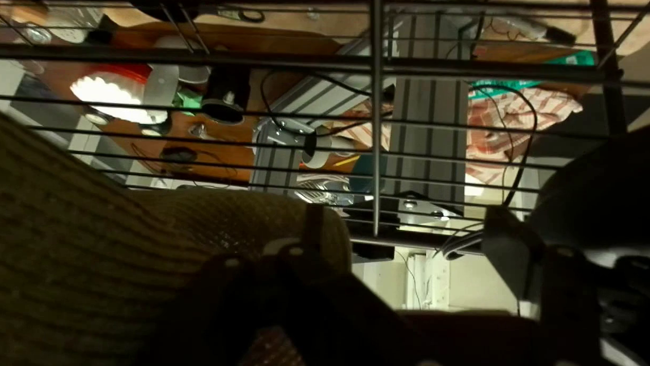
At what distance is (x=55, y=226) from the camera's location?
9.9 centimetres

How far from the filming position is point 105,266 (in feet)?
0.36

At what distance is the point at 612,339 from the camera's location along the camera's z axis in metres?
0.11

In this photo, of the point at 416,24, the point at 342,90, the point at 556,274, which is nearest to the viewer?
the point at 556,274

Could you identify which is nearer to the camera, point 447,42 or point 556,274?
point 556,274

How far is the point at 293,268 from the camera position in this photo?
112mm

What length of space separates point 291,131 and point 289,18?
0.765 feet

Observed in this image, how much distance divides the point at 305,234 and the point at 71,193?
0.07m

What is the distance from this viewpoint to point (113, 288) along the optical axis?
0.361 ft

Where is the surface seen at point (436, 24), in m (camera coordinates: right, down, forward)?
(0.135, -0.192, 0.466)

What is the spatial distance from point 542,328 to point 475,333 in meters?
0.01

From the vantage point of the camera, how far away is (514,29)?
0.47m

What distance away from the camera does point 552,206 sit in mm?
150

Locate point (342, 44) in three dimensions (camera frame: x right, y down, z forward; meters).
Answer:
(0.026, -0.198, 0.555)

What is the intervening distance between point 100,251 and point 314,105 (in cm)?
57.0

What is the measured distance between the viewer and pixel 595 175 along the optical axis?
132mm

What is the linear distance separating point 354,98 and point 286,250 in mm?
533

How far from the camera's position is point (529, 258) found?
127 millimetres

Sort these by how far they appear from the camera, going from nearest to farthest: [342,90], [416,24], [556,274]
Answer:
[556,274], [416,24], [342,90]

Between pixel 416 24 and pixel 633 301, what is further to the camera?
pixel 416 24

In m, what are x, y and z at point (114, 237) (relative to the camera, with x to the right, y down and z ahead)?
(-0.059, 0.015, 0.110)

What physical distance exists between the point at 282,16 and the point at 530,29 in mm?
312

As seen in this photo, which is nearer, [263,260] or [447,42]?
[263,260]
